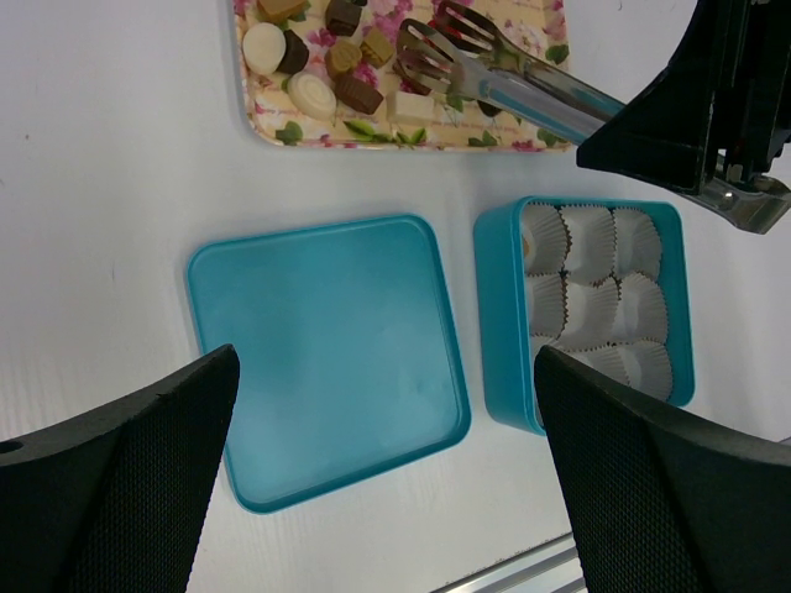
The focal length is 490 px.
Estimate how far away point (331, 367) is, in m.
0.355
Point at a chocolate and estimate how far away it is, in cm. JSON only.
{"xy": [352, 92], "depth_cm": 35.2}
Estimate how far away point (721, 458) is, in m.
0.067
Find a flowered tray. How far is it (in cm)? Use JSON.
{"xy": [534, 24], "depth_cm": 44.6}
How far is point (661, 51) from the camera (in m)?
0.519
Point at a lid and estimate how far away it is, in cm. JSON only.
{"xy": [334, 314], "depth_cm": 35.8}
